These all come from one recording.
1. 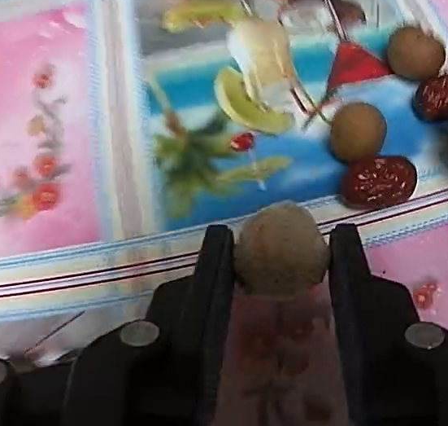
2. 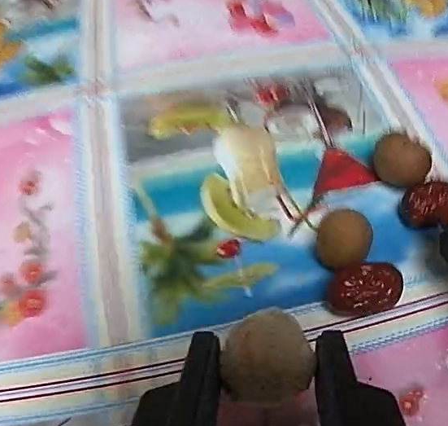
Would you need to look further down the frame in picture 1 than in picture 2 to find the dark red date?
no
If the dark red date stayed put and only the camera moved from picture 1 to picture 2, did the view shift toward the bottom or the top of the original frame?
the top
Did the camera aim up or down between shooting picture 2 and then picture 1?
down
